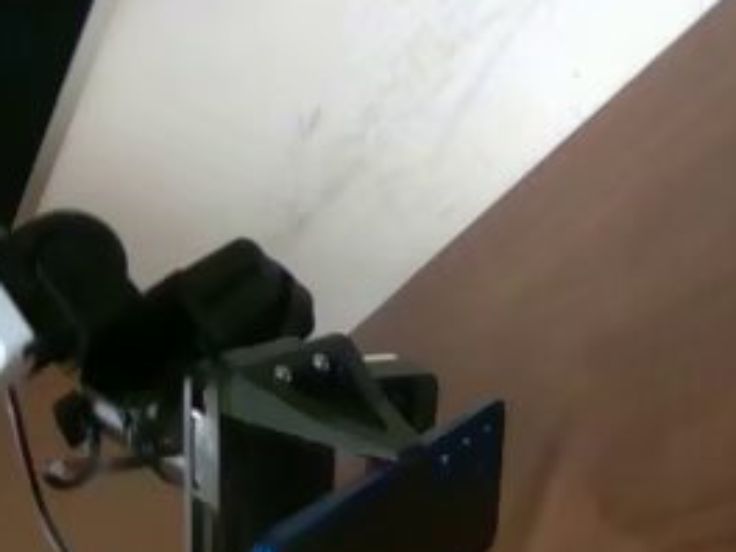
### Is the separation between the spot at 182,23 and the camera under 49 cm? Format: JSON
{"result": false}

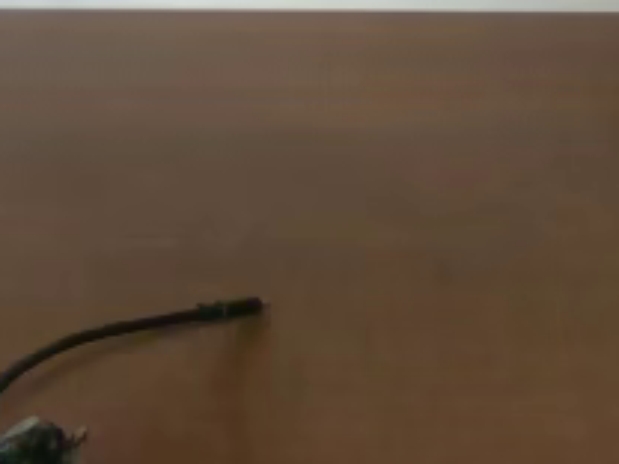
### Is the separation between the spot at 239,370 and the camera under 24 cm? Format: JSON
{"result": false}

